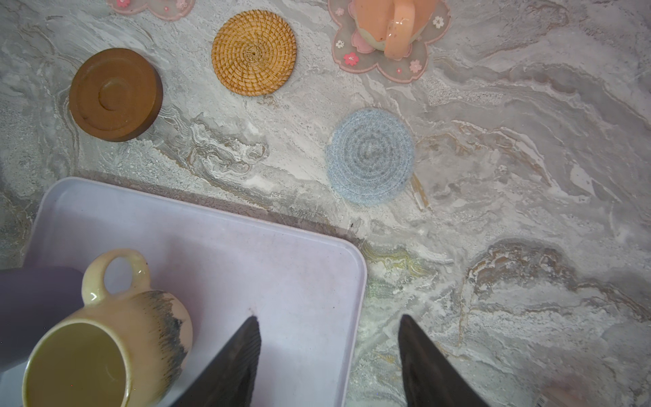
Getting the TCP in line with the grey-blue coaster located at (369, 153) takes 5.0 cm right and 1.3 cm up.
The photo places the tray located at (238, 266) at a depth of 26.2 cm.
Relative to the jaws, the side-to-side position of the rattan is 9.3 cm left.
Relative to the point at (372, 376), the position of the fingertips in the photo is higher.
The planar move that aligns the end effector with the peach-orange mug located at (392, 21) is 5.8 cm right and 13.0 cm up.
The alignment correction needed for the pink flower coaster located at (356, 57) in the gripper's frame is 3.5 cm right and 10.9 cm up.
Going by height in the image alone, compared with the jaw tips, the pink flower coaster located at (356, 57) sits higher.
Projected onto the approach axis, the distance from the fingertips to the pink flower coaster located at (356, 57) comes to 26.8 cm.
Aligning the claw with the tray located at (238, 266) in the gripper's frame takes 10.2 cm left and 9.3 cm down.
